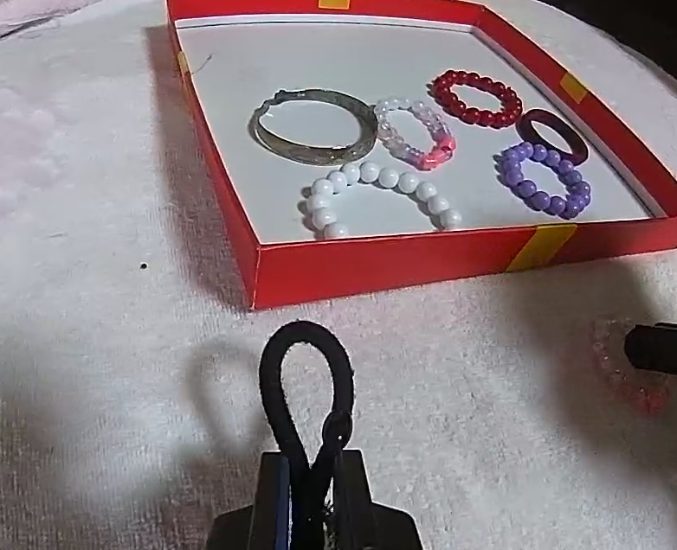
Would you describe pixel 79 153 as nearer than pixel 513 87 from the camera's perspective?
Yes

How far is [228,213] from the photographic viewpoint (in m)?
0.194

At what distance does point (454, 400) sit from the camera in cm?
18.0

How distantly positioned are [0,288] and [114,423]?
0.077m

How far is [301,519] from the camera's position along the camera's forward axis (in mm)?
108

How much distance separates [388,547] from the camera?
8.0cm

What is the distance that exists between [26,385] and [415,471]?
0.131 metres

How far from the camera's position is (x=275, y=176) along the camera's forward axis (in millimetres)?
237

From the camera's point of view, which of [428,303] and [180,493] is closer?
[180,493]

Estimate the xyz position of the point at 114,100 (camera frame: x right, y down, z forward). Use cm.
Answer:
(-12.4, -10.2, 27.2)

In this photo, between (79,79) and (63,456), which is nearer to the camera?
(63,456)

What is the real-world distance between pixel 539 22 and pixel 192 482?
2.108 feet

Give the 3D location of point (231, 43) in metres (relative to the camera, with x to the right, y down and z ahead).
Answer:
(-0.068, -0.155, 0.325)

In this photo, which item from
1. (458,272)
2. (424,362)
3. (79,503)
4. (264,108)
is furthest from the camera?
(264,108)

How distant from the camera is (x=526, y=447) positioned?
17.2 centimetres

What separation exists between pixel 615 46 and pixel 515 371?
63.9cm

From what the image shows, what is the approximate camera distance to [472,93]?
33.2 centimetres

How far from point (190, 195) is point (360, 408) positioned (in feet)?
0.401

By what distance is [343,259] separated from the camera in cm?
18.2

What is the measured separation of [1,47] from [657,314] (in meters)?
0.472

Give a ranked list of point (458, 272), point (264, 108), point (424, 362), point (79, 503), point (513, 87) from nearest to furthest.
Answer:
1. point (79, 503)
2. point (424, 362)
3. point (458, 272)
4. point (264, 108)
5. point (513, 87)

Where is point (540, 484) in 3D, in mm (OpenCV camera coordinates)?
(71, 70, 163)

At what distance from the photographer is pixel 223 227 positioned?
0.219 m
